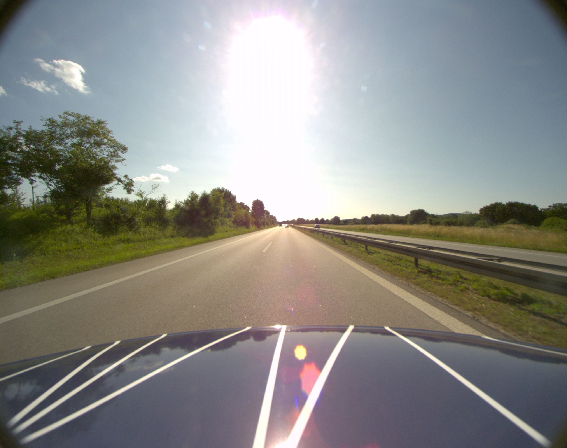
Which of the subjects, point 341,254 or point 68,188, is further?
point 68,188

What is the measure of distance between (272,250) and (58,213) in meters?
14.0

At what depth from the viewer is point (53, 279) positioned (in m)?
6.68

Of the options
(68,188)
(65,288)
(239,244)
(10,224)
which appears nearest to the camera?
(65,288)

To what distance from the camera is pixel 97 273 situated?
746cm

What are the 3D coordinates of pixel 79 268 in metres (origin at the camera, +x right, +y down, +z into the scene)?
(-8.37, 1.72, 8.14)

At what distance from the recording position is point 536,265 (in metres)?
7.77

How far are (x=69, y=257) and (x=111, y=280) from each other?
6511mm

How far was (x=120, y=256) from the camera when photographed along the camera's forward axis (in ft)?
39.3

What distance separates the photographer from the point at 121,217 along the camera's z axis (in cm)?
1502

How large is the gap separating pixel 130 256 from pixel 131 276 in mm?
6528

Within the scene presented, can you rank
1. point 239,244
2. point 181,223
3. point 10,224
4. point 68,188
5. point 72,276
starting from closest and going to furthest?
1. point 72,276
2. point 10,224
3. point 68,188
4. point 239,244
5. point 181,223

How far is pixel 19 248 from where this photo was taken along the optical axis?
898cm

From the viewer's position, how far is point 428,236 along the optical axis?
77.0 ft

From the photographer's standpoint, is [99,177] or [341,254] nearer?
[341,254]

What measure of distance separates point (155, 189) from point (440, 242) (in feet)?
87.2

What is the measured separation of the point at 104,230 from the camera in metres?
14.0

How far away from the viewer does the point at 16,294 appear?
5.29 metres

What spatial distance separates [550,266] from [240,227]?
47209 millimetres

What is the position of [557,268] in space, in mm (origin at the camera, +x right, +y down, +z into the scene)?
(10020, 1557, 7311)

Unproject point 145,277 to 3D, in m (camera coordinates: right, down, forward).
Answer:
(-4.76, 1.74, 6.82)

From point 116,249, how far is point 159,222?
7917 mm

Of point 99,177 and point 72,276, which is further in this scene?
point 99,177
